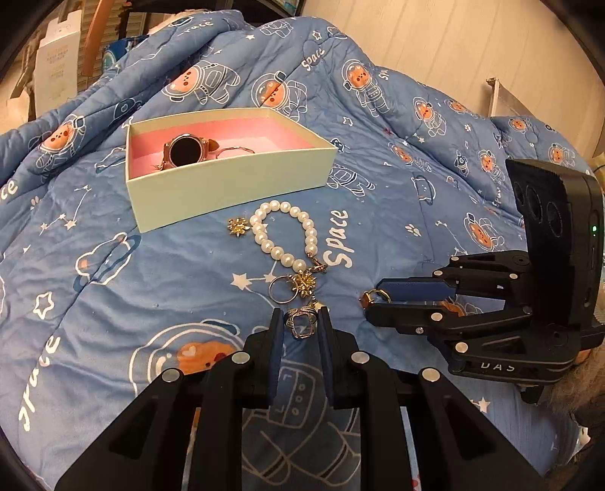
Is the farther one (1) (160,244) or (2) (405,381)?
(1) (160,244)

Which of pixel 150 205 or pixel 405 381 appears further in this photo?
pixel 150 205

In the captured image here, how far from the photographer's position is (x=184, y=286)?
0.130 m

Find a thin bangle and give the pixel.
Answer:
(235, 150)

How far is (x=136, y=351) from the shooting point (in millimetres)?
91

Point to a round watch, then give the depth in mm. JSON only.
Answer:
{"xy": [185, 150], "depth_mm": 202}

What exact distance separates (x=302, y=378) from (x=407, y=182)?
319 millimetres

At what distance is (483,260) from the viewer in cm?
14.7

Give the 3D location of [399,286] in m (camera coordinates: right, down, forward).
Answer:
(0.072, 0.024, 0.161)

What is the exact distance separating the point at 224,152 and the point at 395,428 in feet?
0.990

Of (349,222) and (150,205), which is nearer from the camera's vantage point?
(150,205)

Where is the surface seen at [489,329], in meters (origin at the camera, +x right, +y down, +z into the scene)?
(0.100, 0.040, 0.088)

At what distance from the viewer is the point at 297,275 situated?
157 mm

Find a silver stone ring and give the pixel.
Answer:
(300, 324)

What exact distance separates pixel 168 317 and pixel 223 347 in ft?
0.120

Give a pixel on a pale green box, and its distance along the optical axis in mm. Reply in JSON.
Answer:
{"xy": [235, 196], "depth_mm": 187}

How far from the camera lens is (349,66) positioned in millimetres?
338

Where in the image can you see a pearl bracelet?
(284, 237)

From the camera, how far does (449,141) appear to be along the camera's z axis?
1.392ft

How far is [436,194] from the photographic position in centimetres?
31.3

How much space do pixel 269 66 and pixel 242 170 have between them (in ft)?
0.848

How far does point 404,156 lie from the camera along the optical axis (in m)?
0.420

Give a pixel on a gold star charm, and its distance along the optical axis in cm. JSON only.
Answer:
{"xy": [238, 226], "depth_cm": 17.5}
